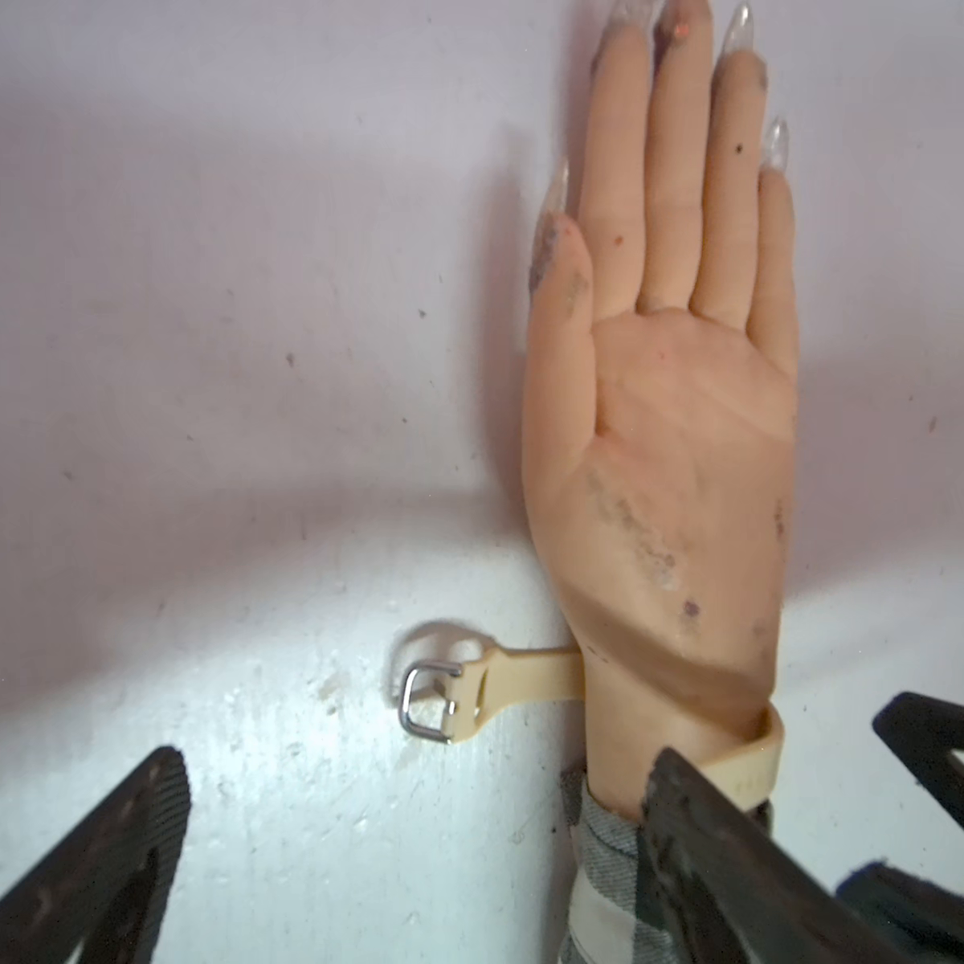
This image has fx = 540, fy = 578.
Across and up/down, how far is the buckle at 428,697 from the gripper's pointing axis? Right by 0.01 meters, then down by 0.03 meters
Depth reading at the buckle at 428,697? Approximately 0.15 meters
